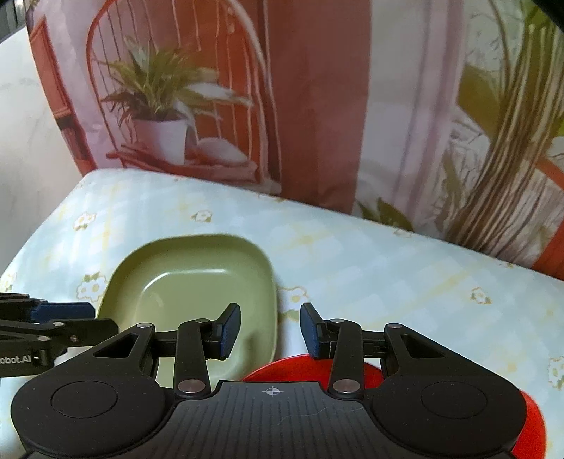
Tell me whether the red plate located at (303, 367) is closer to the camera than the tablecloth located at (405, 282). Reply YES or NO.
YES

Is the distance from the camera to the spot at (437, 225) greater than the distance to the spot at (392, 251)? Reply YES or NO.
YES

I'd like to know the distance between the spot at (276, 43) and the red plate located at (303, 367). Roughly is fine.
Roughly 12 in in a straight line.

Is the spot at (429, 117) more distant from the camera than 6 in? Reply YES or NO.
YES

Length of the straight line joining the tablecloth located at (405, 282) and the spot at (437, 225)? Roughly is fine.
The distance is about 5 in.

